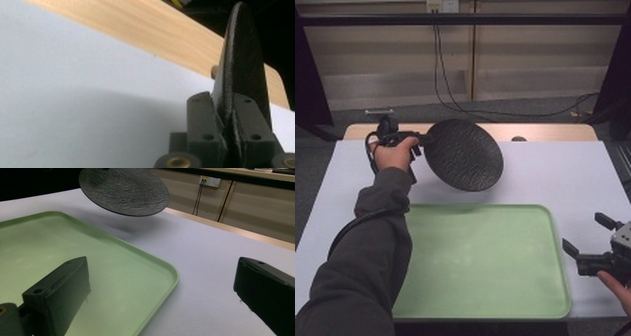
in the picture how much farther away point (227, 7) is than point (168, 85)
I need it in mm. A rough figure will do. about 1115 mm
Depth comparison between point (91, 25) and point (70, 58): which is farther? point (91, 25)
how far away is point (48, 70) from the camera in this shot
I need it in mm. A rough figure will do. about 208 mm
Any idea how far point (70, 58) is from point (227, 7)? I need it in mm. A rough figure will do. about 1311 mm
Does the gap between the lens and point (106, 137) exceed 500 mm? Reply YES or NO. NO
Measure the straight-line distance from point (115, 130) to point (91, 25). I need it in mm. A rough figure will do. about 111 mm
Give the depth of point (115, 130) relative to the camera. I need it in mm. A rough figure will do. about 227 mm
